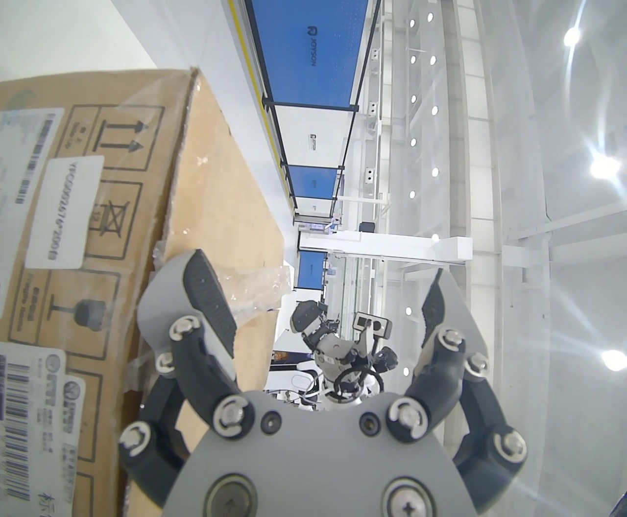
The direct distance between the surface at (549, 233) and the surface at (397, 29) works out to 7.39 m.
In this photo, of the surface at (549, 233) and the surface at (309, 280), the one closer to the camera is the surface at (549, 233).
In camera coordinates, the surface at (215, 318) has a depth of 0.09 m.
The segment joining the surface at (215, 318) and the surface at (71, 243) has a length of 0.07 m.
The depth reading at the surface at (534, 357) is 3.97 m.
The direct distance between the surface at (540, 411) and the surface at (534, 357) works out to 0.93 m.
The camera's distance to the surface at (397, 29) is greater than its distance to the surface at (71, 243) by 6.64 m.
